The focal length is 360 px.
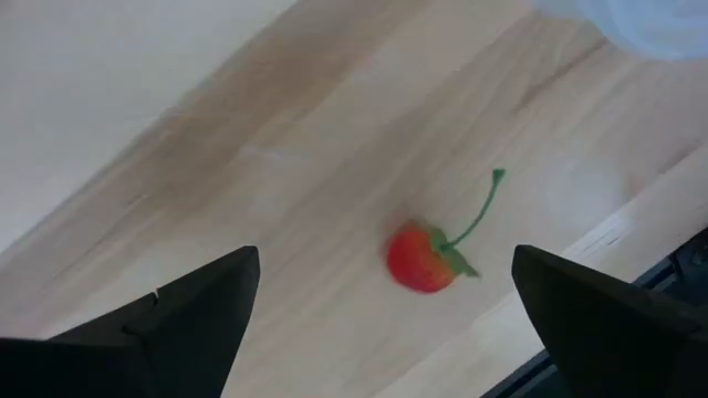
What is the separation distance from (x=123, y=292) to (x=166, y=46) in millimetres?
80

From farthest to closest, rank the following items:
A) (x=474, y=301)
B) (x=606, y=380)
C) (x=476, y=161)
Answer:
(x=474, y=301) → (x=476, y=161) → (x=606, y=380)

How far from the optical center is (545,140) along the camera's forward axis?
0.133m

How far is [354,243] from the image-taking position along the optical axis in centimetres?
13.1

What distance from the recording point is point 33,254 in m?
0.108

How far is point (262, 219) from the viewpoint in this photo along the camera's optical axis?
0.120m

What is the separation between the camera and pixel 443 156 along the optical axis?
126 mm

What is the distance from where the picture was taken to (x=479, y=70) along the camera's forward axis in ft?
0.388

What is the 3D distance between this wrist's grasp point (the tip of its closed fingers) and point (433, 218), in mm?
33

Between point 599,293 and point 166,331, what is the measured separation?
0.085 metres

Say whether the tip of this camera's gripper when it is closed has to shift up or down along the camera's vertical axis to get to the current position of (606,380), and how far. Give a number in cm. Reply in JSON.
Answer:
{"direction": "down", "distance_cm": 1.8}

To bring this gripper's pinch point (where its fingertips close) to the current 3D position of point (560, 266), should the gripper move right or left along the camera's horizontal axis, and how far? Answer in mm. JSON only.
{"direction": "right", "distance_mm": 40}

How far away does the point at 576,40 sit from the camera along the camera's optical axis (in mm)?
122

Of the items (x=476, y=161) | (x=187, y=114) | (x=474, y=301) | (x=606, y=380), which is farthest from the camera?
(x=474, y=301)

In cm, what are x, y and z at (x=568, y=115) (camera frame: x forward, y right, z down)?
(13.1, 7.8, -3.2)

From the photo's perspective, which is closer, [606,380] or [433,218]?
[606,380]

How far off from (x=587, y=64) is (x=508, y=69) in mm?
32

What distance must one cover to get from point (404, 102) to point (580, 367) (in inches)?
3.40

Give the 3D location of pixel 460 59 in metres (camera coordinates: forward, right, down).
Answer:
(0.116, 0.034, -0.047)

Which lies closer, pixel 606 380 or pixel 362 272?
pixel 606 380

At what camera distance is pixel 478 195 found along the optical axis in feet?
0.442

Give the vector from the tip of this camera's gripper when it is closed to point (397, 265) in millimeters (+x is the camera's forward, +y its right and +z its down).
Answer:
(19, 4, 4)

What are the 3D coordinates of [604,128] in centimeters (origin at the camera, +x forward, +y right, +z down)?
(13.7, 9.5, -2.8)

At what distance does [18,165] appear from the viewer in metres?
0.100

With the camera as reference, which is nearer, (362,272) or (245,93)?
(245,93)

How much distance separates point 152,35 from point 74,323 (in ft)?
0.317

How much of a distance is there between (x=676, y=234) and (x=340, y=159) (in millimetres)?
164
